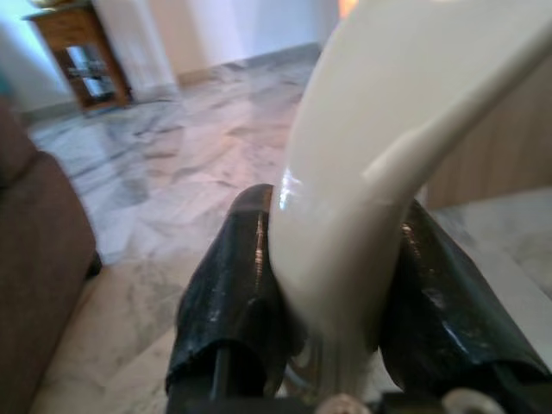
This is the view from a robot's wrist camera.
- distance from camera to point (33, 393): 87.3 centimeters.
- measured distance point (532, 279) to point (30, 383): 127.2 centimeters.
- depth of point (14, 286): 82.4 centimeters.
- depth to point (30, 383): 84.2 centimeters.
- measured depth of point (532, 279): 89.2 centimeters.
- estimated depth of point (108, 385): 89.5 centimeters.
- camera range to point (511, 133): 96.7 centimeters.
